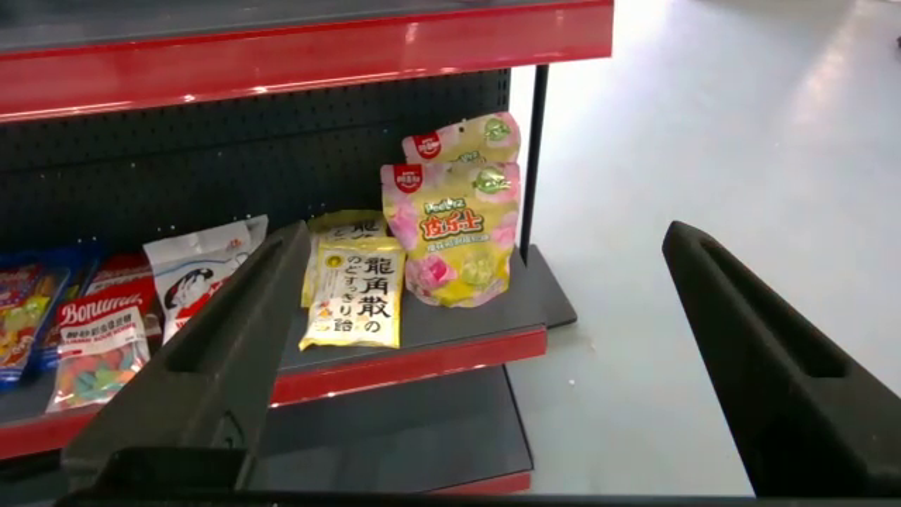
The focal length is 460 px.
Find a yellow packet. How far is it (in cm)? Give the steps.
Position in the image: (355, 310)
Opposite edges: (316, 292), (400, 297)
Apparent span = sqrt((400 - 316)^2 + (297 - 292)^2) = 84 px
Physical span ≈ 11.9 cm
Distance from the camera = focal length * physical span / apparent span = 460 * 11.9 / 84 = 65.2 cm
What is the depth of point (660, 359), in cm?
116.3
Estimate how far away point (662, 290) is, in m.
1.308
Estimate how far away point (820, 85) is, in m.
1.986
